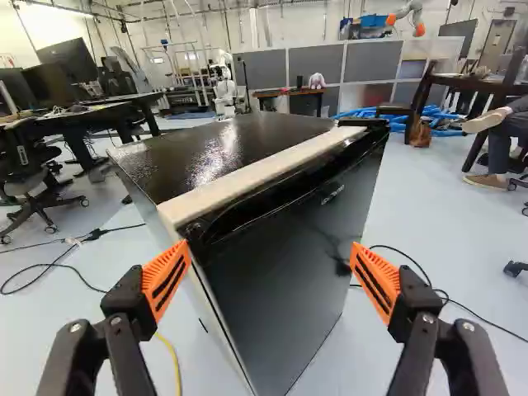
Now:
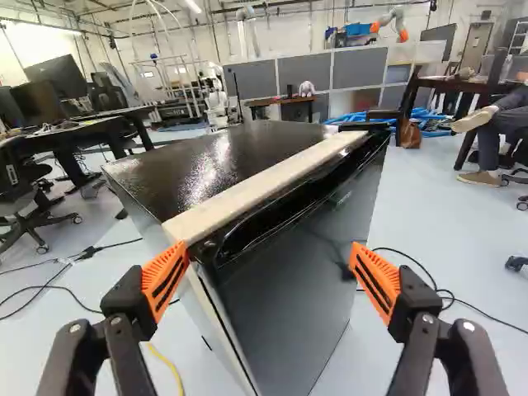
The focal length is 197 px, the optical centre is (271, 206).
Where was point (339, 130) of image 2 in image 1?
[339, 125]
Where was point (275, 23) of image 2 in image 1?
[288, 11]
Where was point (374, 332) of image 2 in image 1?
[366, 326]
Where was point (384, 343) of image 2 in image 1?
[374, 337]
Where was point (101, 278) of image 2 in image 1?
[106, 259]
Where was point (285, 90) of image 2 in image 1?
[294, 81]
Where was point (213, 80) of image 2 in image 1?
[222, 68]
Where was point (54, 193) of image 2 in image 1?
[63, 175]
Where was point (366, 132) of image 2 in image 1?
[365, 128]
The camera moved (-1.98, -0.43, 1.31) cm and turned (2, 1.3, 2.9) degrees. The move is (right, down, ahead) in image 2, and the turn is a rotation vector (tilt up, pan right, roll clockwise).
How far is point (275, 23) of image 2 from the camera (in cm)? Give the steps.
Same point in image 1: (288, 11)
Lens distortion: small
Corrected for the turn = (288, 11) rotated by (-2, -1.3, -2.9) degrees = (274, 24)
Disparity in x = 274 − 275 = -1 px, too small to triangulate
Depth by eye ≈ 675.7 cm
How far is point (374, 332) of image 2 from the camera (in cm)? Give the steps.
Same point in image 1: (366, 326)
Lens distortion: small
Corrected for the turn = (366, 326) rotated by (-2, -1.3, -2.9) degrees = (369, 329)
Disparity in x = 369 − 374 = -5 px, too small to triangulate
Depth by eye ≈ 80.7 cm
